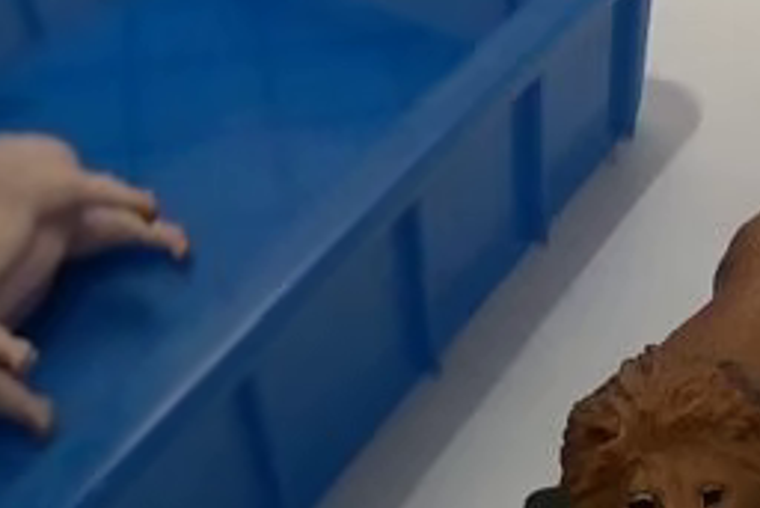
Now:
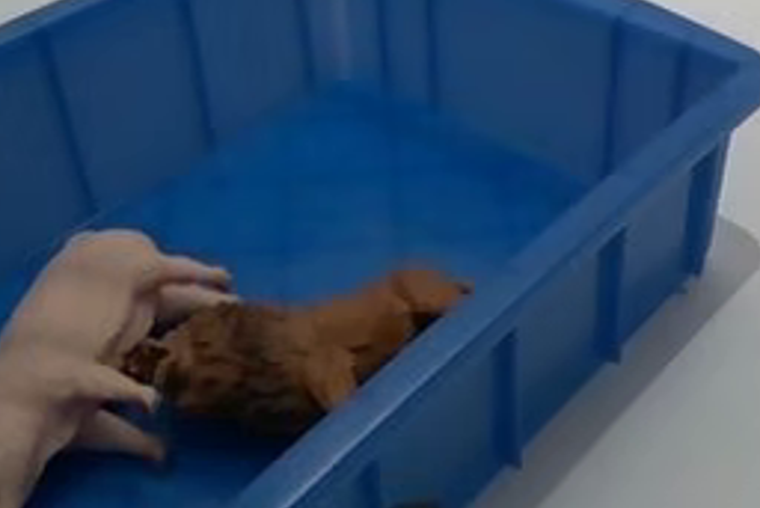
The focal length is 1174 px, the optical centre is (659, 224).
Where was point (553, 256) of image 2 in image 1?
[455, 113]
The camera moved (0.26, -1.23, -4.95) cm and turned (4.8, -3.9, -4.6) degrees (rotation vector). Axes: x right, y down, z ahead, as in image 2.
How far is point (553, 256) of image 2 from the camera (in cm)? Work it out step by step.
In image 1: (455, 113)
Lens distortion: small
With the camera's turn undone = (455, 113) rotated by (-4.8, 3.9, 4.6) degrees = (543, 200)
Disparity in y = 200 - 256 = -56 px
Pixels from centre = 200 - 224 = -24 px
Depth = (focal length · move down - pixels from centre · move ahead) / disparity = (1174 · (-1.23) - (-24) · (-4.95)) / (-56) = (-1444.02 - 118.8) / (-56) = -1562.82 / (-56) = 27.9 cm
